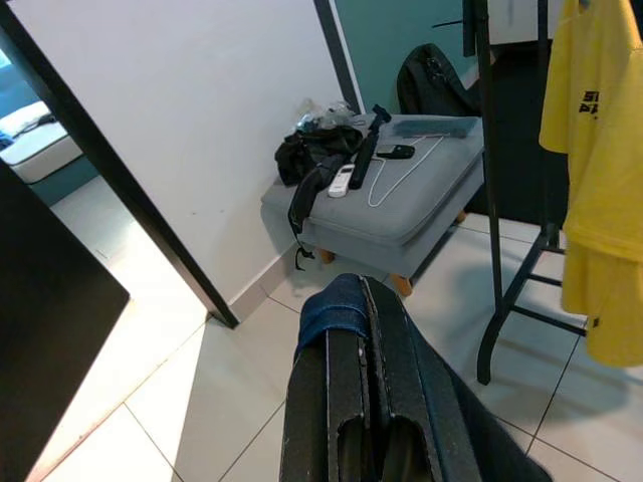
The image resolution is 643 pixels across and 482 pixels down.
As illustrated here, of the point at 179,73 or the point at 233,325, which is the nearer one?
the point at 179,73

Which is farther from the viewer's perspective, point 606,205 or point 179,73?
point 179,73

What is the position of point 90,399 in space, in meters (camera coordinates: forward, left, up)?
(1.283, 0.738, -0.524)

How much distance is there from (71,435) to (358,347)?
1.48m

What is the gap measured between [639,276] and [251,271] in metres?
1.02

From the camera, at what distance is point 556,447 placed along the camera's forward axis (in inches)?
30.96

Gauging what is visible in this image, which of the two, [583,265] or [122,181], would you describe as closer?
[583,265]

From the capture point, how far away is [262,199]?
1246mm

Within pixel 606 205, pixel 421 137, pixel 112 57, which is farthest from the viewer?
pixel 421 137

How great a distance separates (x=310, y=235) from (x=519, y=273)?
56.2cm

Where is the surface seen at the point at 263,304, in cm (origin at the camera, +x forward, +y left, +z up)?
(135.3, 19.4, -23.2)

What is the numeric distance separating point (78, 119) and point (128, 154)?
4.71 inches

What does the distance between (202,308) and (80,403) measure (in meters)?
0.47

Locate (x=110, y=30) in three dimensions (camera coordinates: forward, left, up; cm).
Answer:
(85.7, 45.1, 43.7)

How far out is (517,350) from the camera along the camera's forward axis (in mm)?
943

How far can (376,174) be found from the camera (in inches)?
42.11

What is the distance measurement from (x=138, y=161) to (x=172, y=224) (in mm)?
188

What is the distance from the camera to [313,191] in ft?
3.58

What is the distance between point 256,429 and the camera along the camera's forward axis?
102.8 cm

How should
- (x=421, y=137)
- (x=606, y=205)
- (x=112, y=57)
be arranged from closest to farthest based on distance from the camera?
(x=606, y=205), (x=112, y=57), (x=421, y=137)

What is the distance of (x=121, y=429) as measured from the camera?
117.4cm

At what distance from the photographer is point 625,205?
0.46 metres

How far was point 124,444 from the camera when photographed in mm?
1131
